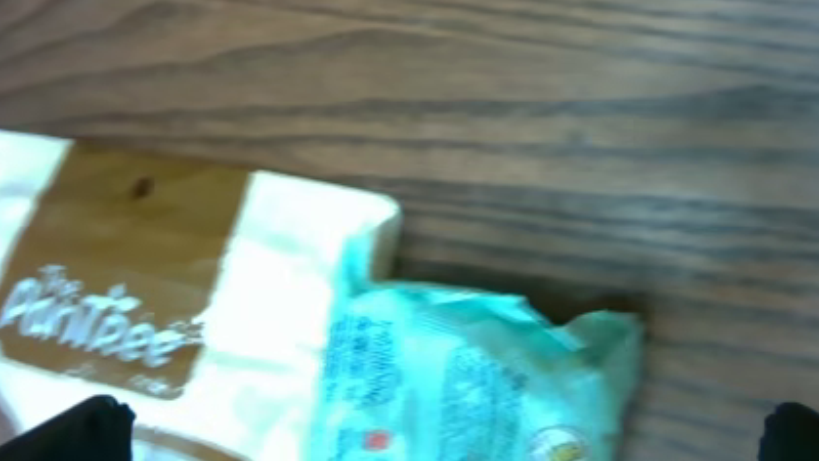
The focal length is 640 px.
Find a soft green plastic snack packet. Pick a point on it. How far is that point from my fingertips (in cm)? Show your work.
Where the fingertips would meet: at (460, 432), depth ~ 9.5 cm
Soft green plastic snack packet: at (474, 397), depth ~ 13.2 cm
Ahead = object depth - fingertip depth = 13.2 - 9.5 = 3.7 cm
Right of the fingertips ~ 0.3 cm
Down from the fingertips ~ 0.6 cm
Straight-line distance = sqrt(ahead**2 + right**2 + down**2) = sqrt(3.7**2 + 0.3**2 + 0.6**2) = 3.8 cm
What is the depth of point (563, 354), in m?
0.125
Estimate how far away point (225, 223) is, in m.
0.175
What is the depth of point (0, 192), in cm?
20.0
